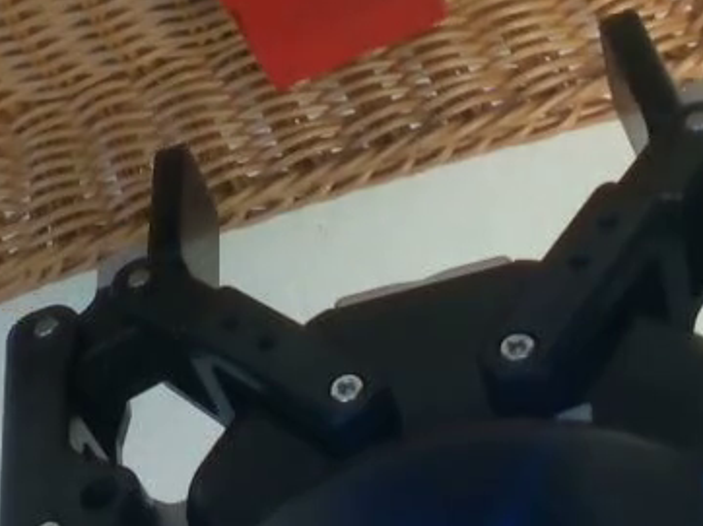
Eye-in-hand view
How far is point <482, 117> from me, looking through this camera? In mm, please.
336

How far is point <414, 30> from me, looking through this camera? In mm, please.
307

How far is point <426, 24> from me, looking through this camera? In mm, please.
306

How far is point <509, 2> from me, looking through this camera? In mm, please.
356

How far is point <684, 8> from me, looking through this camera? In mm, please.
342

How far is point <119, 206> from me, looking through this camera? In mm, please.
345

